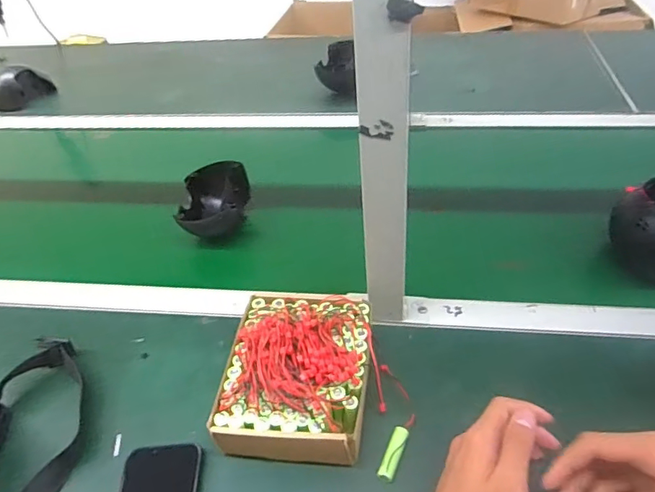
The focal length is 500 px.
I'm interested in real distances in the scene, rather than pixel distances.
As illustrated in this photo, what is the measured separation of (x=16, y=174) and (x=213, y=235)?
2.513 ft

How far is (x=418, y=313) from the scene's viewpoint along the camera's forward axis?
22.66 inches

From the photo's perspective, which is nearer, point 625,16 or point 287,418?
point 287,418

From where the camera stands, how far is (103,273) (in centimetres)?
127.1

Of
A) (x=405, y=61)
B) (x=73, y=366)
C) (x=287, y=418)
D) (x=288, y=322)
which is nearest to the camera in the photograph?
(x=405, y=61)

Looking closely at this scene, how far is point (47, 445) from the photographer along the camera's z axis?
19.51 inches

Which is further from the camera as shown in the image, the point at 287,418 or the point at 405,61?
the point at 287,418

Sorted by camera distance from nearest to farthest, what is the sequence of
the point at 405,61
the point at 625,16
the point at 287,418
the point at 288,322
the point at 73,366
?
the point at 405,61, the point at 287,418, the point at 288,322, the point at 73,366, the point at 625,16

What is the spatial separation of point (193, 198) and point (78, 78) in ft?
3.16

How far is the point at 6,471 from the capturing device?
48.1 cm

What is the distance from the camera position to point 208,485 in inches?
17.62

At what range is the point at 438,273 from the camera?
737 millimetres

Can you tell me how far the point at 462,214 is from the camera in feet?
2.40

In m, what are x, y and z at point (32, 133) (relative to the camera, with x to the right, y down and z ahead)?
(-0.697, -0.264, 1.196)

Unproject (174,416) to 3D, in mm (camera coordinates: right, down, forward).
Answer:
(-160, 179, 520)

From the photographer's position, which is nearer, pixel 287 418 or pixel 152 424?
pixel 287 418

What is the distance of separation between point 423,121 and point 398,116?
1.773ft

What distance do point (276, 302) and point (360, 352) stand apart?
113 mm

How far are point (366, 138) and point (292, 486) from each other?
0.31 meters

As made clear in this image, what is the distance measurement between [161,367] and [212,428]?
14.2 centimetres

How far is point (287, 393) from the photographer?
452 millimetres

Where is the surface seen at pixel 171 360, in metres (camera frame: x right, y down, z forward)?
(-0.177, 0.131, 0.565)

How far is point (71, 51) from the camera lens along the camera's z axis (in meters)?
1.40
